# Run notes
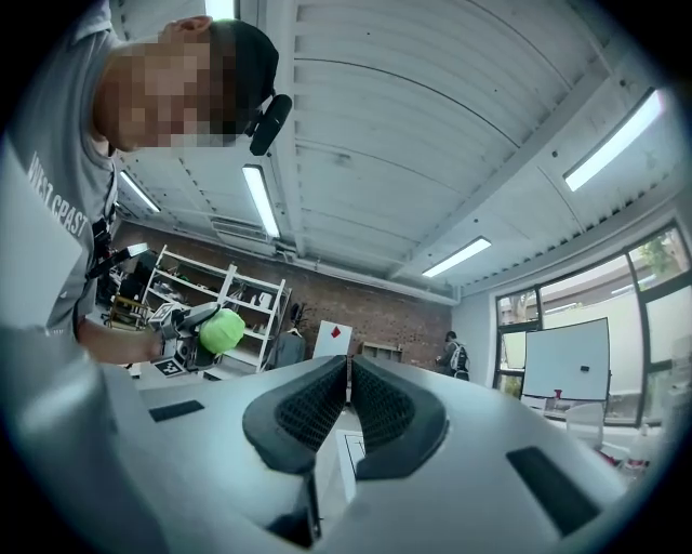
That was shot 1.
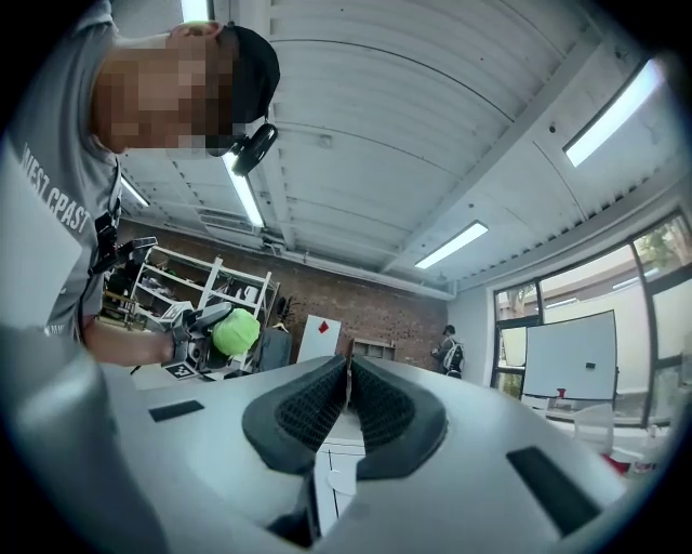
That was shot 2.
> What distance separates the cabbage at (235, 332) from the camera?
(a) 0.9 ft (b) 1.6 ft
(a)
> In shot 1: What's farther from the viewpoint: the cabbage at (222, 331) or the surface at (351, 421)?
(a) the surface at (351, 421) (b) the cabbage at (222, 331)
(a)
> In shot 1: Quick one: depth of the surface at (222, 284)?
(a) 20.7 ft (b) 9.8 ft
(b)
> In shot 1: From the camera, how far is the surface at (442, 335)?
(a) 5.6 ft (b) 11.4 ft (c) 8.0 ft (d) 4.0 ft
(b)
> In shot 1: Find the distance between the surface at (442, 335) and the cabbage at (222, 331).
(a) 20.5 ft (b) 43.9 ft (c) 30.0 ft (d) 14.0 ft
(d)
